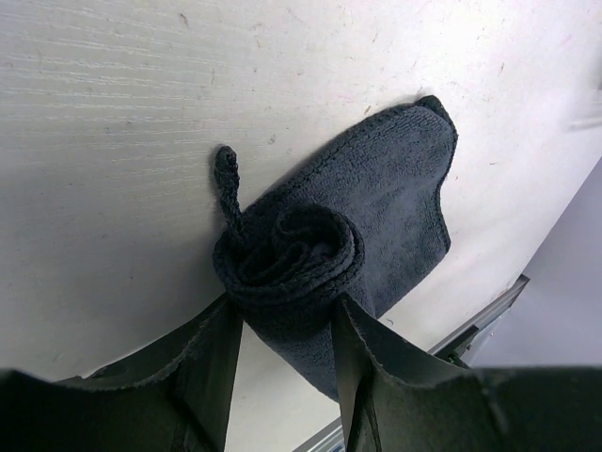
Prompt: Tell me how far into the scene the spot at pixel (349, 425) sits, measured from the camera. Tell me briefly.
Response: Somewhere near 9.1 cm.

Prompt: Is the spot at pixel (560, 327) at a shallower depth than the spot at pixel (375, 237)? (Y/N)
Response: N

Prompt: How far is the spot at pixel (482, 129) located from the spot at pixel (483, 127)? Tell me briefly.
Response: approx 0.2 cm

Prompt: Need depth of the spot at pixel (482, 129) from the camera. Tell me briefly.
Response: Depth: 21.3 cm.

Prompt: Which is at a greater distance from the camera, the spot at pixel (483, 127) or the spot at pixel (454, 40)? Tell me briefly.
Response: Looks like the spot at pixel (483, 127).

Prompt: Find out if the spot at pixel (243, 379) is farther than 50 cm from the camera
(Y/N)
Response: N

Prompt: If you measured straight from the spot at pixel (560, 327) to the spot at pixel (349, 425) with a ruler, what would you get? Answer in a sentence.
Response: I get 75.0 cm.

